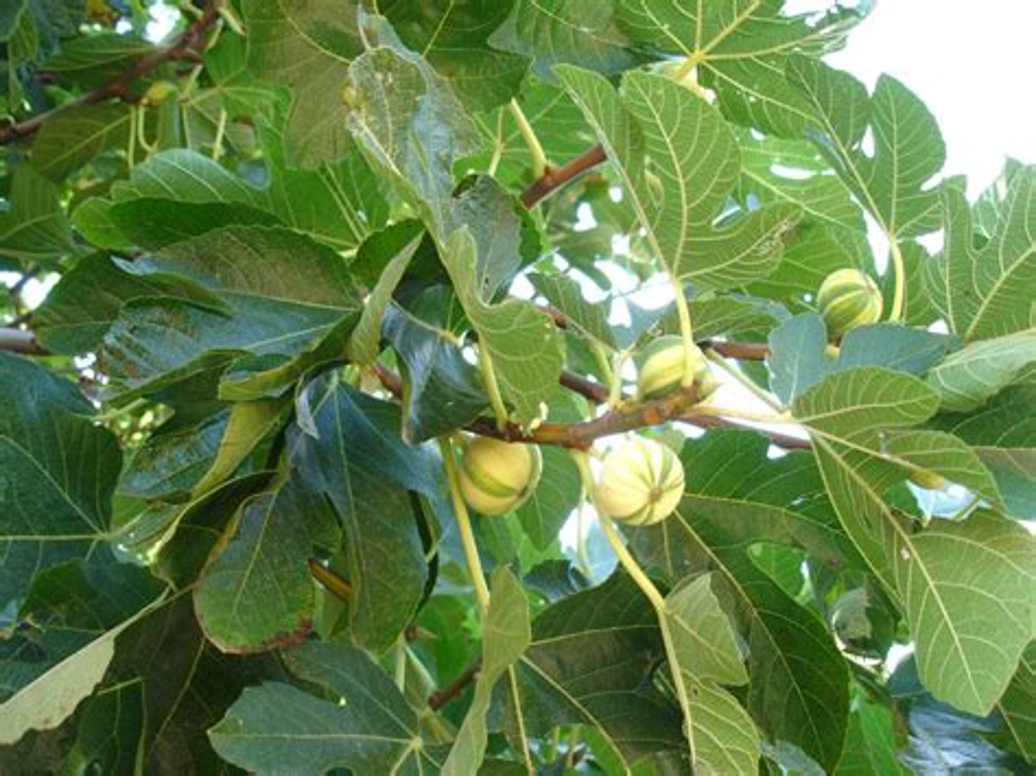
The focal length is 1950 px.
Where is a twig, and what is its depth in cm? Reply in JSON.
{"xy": [608, 422], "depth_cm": 80.4}
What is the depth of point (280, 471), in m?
0.814
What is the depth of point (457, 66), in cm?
92.4
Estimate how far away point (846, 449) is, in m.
0.818
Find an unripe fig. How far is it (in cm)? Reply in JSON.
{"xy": [639, 481], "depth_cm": 81.0}
